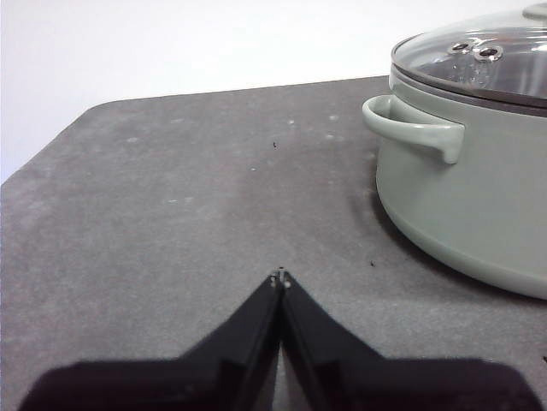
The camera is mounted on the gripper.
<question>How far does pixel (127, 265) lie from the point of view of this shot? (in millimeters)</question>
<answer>About 333 mm</answer>
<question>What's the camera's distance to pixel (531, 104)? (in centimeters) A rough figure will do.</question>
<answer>About 20 cm</answer>
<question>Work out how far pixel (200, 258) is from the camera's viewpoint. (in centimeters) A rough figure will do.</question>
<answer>About 33 cm</answer>
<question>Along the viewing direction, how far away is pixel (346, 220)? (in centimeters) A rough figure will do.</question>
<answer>About 36 cm</answer>
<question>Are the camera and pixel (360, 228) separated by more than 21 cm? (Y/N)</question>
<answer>Y</answer>
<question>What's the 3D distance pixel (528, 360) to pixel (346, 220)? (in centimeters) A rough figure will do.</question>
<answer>About 18 cm</answer>
